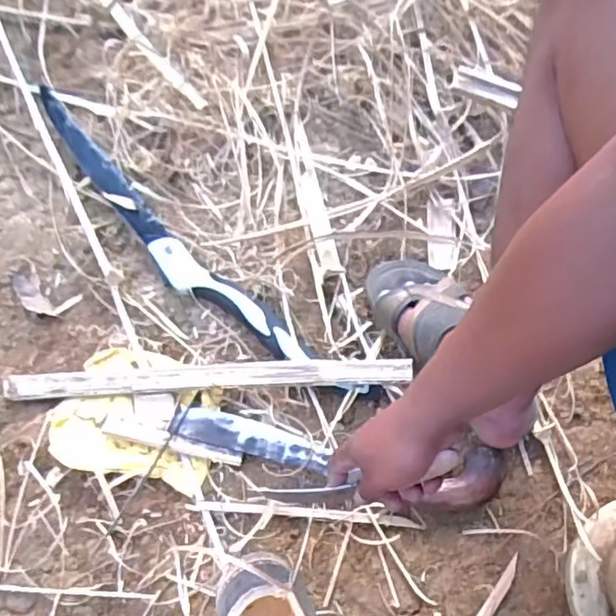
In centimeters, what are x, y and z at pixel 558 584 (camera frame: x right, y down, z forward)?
(27.7, 30.3, 59.6)

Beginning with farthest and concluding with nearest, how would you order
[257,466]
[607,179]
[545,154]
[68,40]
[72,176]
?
[68,40]
[72,176]
[257,466]
[545,154]
[607,179]

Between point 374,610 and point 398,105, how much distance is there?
2.120ft

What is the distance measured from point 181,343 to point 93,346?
11.2 centimetres

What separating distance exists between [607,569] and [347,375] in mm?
353

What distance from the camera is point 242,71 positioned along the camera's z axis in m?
0.932

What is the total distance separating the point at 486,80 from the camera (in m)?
0.809

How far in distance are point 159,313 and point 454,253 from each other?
376 millimetres

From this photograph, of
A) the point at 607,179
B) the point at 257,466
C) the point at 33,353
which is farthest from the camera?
the point at 33,353

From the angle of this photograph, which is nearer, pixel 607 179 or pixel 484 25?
pixel 607 179

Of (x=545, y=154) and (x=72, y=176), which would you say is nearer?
(x=545, y=154)

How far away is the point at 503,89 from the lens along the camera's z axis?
803mm

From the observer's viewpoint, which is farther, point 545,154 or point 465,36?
point 465,36

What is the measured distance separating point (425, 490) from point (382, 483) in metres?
0.059

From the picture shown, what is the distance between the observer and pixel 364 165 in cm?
86.8

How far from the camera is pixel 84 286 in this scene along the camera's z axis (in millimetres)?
849

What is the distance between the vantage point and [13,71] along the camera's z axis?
3.246 feet

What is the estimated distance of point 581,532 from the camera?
0.589 metres

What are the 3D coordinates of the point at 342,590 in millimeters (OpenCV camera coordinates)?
(39, 319, 639)

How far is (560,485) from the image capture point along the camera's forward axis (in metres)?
0.629

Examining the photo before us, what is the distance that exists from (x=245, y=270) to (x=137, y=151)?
0.234 metres

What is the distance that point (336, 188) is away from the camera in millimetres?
867

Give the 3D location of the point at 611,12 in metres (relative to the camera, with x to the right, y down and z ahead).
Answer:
(0.180, -0.167, 0.378)
